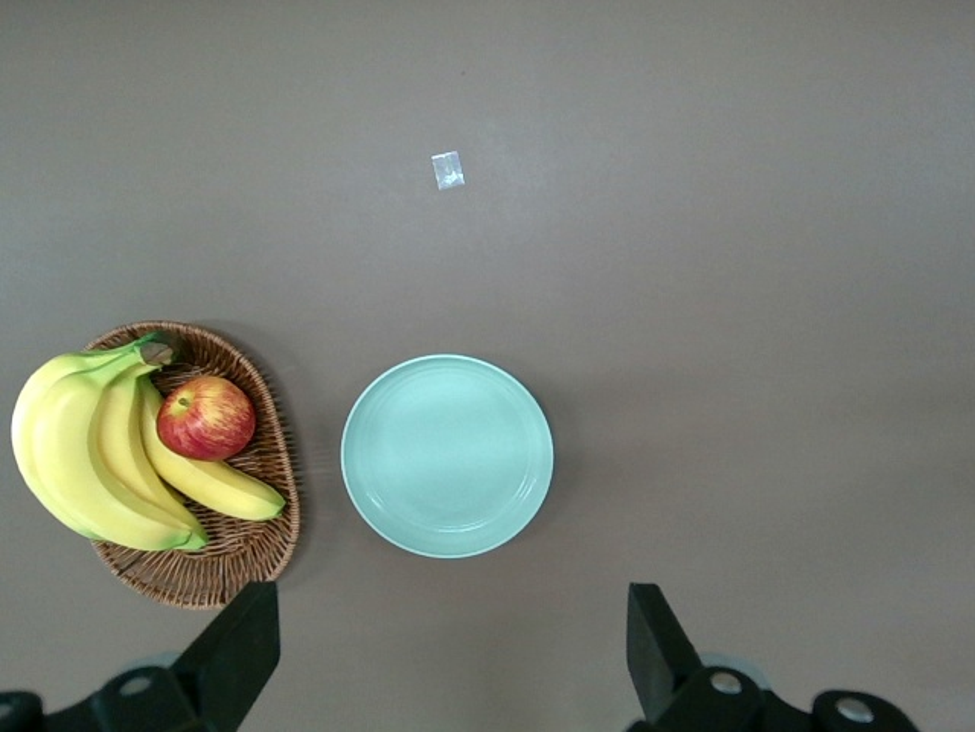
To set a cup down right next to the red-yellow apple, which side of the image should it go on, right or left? left
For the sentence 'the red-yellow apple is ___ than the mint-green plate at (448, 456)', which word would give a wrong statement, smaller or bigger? bigger
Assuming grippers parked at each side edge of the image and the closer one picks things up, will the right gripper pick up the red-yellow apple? no
